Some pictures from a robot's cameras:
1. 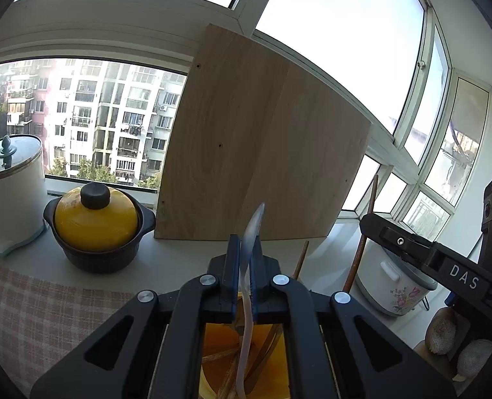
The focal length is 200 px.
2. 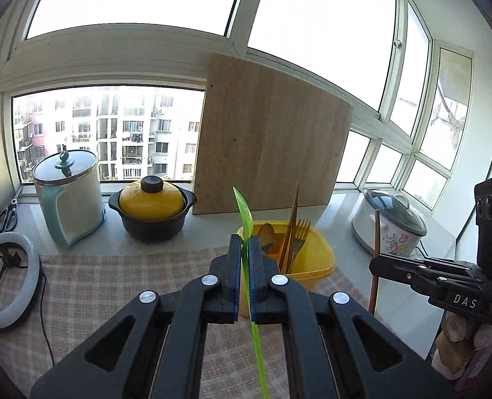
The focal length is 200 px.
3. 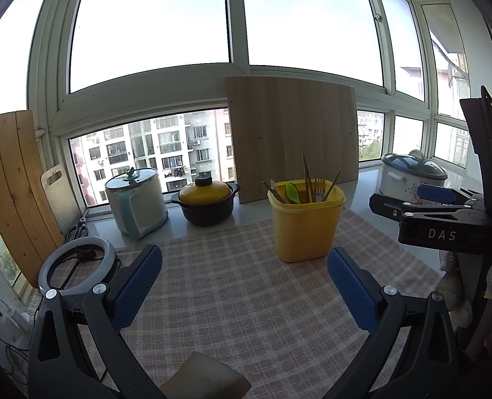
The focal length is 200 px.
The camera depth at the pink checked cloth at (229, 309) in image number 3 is 30.1 cm.
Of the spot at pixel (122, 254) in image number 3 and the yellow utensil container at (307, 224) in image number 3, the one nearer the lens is the yellow utensil container at (307, 224) in image number 3.
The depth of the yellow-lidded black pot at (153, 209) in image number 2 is 35.9 cm.
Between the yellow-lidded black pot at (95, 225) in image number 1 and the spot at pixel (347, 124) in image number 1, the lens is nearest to the yellow-lidded black pot at (95, 225) in image number 1.
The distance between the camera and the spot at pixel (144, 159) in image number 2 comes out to 52.2 cm.
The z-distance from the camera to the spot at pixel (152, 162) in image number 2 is 53.8 cm.
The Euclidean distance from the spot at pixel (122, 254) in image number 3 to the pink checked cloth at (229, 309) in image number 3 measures 31.3 cm.
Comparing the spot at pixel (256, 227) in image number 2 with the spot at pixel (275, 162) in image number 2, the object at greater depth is the spot at pixel (275, 162) in image number 2.
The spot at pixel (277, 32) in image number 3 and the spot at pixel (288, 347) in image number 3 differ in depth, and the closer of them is the spot at pixel (288, 347) in image number 3.
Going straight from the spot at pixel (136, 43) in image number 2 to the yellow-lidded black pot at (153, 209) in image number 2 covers 37.7 cm.
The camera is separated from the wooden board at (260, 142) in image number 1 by 37.1 cm.
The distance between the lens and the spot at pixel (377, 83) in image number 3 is 80.6 cm.
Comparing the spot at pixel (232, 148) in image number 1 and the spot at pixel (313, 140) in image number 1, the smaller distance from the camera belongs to the spot at pixel (232, 148) in image number 1.
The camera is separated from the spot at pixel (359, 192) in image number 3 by 68.2 cm.
